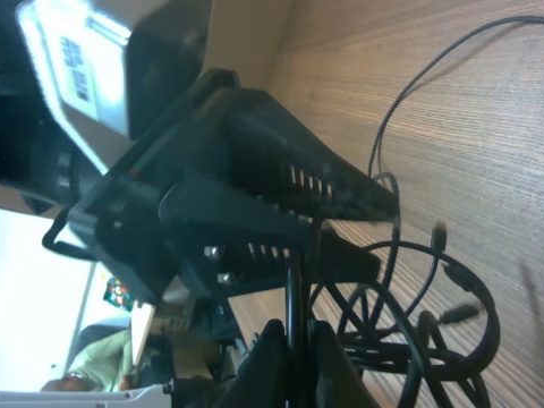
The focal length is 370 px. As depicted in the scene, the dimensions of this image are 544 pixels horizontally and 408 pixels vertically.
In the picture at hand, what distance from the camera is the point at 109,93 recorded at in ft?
0.347

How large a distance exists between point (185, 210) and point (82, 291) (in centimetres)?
281.9

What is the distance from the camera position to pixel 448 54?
1.180 feet

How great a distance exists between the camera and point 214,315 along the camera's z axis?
8.039 feet

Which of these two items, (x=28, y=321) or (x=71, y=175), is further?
(x=28, y=321)

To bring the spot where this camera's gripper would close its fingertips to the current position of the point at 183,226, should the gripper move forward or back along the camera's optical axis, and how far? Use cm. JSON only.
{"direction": "forward", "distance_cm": 2.8}

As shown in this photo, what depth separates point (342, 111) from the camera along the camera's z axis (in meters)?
0.522

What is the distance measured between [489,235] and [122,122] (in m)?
0.277

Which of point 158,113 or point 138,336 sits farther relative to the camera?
point 138,336

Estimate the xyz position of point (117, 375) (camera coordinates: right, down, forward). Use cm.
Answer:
(-91.7, 102.7, 226.6)

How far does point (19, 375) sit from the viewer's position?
101.64 inches

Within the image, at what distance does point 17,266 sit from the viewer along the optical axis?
244.6 centimetres

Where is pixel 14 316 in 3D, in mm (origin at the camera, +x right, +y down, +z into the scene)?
(-1658, 729, 2501)

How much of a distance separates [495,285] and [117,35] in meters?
0.290

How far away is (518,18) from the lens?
0.295m

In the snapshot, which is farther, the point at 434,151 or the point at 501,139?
the point at 434,151

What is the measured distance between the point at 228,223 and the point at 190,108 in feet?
0.182

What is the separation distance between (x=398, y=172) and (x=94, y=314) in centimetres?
267.1

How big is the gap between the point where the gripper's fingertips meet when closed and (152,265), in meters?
0.074

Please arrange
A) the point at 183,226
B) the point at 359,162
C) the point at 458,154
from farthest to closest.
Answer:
the point at 359,162 > the point at 458,154 > the point at 183,226

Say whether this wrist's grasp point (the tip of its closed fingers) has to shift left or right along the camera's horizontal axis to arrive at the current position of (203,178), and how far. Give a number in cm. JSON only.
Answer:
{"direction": "left", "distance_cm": 3.0}

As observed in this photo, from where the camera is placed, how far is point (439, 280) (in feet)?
1.023

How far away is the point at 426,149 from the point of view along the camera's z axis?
0.359 meters

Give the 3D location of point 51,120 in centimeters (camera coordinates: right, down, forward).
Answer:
(-9.5, -3.6, 16.7)

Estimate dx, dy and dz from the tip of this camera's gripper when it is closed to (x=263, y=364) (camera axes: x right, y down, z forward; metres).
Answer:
(-0.009, -0.005, -0.026)

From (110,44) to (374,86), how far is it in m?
0.426

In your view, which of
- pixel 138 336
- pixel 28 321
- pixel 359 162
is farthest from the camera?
pixel 28 321
